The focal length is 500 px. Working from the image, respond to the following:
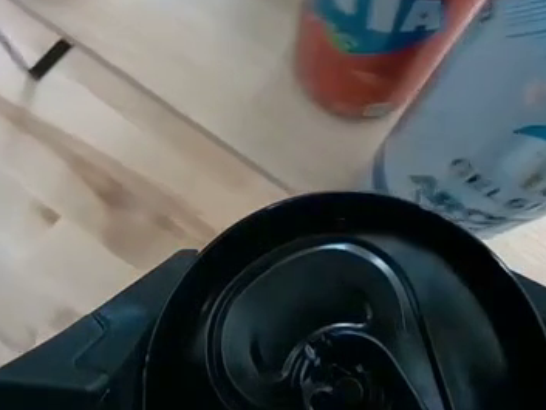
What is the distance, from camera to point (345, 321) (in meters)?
0.073

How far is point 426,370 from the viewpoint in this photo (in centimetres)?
7.0

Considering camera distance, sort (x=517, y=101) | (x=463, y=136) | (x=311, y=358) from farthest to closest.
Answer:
(x=463, y=136) > (x=517, y=101) > (x=311, y=358)

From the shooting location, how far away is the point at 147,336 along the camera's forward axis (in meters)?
0.072

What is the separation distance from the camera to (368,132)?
0.242 metres

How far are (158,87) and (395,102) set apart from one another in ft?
0.368

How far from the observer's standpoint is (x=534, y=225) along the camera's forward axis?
0.779 feet

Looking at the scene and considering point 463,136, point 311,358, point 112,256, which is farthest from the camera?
point 112,256

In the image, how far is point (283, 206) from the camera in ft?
0.254

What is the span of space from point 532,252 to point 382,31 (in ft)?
0.443

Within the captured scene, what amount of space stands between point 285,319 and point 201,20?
0.214 meters

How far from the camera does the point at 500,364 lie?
0.071 meters

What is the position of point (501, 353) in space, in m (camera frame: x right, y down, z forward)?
(0.033, 0.021, 0.071)

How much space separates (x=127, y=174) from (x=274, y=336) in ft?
1.079

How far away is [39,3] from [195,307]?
0.763 ft

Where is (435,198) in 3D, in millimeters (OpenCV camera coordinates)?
(53, -2, 161)

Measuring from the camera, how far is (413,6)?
0.506ft

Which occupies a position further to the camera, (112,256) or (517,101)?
(112,256)

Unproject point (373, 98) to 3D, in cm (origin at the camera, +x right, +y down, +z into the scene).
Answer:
(4.3, -4.6, 21.4)

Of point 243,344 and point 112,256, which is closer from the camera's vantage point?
point 243,344

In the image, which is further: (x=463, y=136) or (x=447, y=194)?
(x=447, y=194)

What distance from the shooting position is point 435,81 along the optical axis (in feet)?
0.464

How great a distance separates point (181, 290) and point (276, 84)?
0.609ft
